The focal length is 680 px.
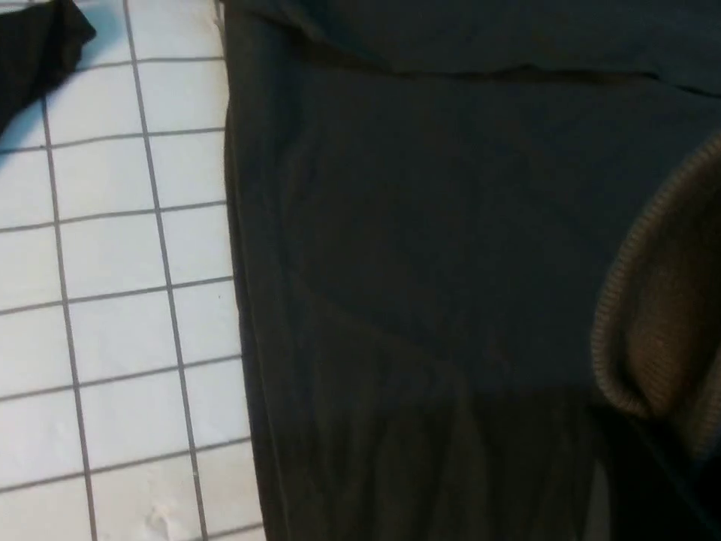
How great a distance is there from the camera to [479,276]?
354 mm

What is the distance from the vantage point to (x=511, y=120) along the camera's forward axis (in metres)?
0.381

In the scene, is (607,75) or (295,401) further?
(607,75)

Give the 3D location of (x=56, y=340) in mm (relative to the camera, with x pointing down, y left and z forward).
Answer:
(32, 141, 323)

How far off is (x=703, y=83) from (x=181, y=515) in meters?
0.380

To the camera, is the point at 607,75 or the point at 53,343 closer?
the point at 53,343

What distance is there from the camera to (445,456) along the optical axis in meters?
0.337

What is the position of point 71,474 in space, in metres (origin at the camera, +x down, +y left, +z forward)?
(0.092, 0.130, 0.312)

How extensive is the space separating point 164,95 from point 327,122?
8.4cm

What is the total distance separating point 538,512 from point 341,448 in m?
0.105

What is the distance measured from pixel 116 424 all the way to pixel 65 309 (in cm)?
5.9

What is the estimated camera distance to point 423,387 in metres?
0.340

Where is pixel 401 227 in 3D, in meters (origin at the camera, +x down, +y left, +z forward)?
(-0.023, -0.022, 0.357)

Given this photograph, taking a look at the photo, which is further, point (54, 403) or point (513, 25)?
point (513, 25)

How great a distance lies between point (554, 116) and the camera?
0.386 meters

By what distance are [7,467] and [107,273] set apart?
0.316ft

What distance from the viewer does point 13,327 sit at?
0.322m

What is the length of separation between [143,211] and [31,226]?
51 millimetres

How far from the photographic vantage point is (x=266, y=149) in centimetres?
35.0

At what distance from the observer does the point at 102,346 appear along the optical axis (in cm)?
32.6

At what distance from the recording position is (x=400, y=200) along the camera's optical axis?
360mm
